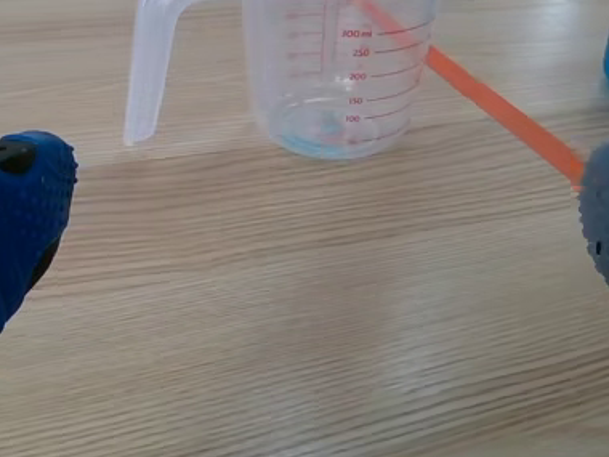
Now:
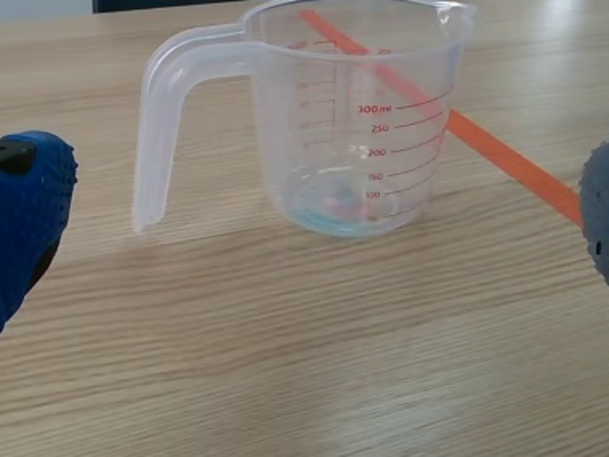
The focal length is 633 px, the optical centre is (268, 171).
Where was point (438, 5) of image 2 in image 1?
out of view
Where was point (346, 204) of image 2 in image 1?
[330, 131]
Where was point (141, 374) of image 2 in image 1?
[129, 267]
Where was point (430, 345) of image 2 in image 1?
[396, 255]
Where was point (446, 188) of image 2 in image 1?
[426, 122]
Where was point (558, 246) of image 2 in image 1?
[525, 177]
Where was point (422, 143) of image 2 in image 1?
[402, 71]
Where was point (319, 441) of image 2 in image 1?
[288, 328]
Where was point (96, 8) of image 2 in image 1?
out of view
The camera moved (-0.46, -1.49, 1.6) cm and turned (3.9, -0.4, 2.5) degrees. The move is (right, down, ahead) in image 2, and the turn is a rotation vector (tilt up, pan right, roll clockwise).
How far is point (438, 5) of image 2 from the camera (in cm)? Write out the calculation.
In image 1: out of view, so can't triangulate
Estimated depth ≈ 27.5 cm
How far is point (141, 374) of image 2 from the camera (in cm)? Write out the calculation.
In image 1: (129, 267)
Lens distortion: small
With the camera's turn undone = (129, 267) rotated by (-3.9, 0.4, -2.5) degrees = (137, 317)
Parallax in y = 317 − 374 = -57 px
Pixels from centre = 317 − 171 = 146 px
Depth = (focal length × move down − pixels from centre × move ahead) ÷ parallax = (633 × (-1.49) − 146 × 1.6) ÷ (-57) = (-943.17 − 233.6) ÷ (-57) = -1176.77 ÷ (-57) = 20.6 cm
